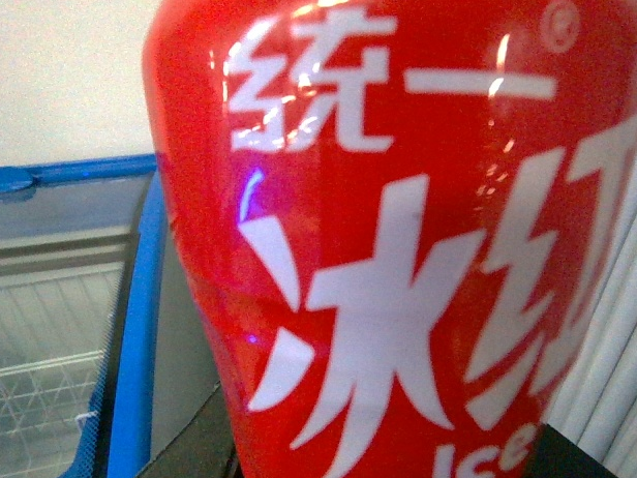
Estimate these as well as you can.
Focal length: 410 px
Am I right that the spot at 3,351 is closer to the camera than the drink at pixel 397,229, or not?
no
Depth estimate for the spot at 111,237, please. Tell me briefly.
The spot at 111,237 lies at roughly 551 mm from the camera.
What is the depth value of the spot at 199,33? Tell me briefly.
The distance between the lens and the spot at 199,33 is 61 mm.
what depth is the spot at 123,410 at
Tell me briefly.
The spot at 123,410 has a depth from the camera of 325 mm.
